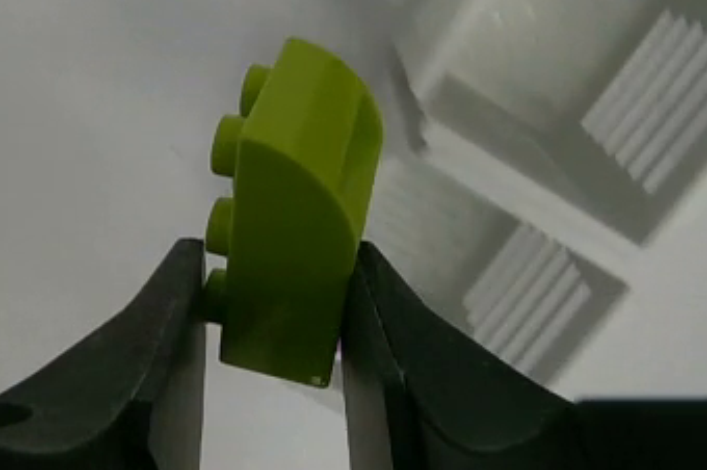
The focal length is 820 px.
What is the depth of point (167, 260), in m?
0.132
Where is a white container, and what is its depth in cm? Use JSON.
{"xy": [599, 38], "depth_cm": 30.9}
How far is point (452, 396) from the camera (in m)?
0.079
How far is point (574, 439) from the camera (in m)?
0.038
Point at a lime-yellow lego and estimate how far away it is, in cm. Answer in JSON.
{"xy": [300, 148], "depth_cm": 11.4}
